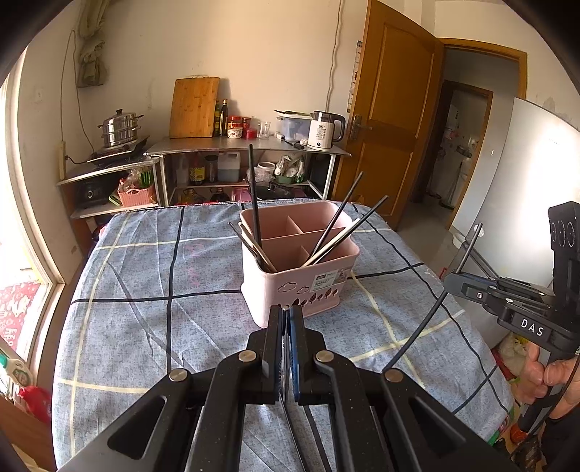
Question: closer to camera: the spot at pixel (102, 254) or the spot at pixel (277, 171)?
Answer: the spot at pixel (102, 254)

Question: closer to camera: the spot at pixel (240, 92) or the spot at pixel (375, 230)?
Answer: the spot at pixel (375, 230)

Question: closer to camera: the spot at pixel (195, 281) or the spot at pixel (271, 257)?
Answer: the spot at pixel (271, 257)

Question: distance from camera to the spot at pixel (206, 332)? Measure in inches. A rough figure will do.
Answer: about 11 inches

